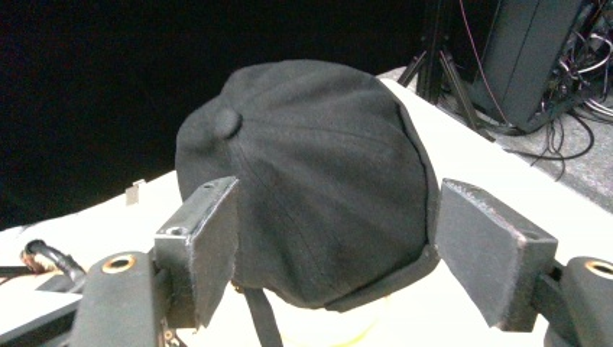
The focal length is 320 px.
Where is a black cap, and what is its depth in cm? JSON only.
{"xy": [302, 129], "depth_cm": 16.1}
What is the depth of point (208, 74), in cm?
102.9
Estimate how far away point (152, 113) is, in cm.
102.5
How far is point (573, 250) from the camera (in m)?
0.34
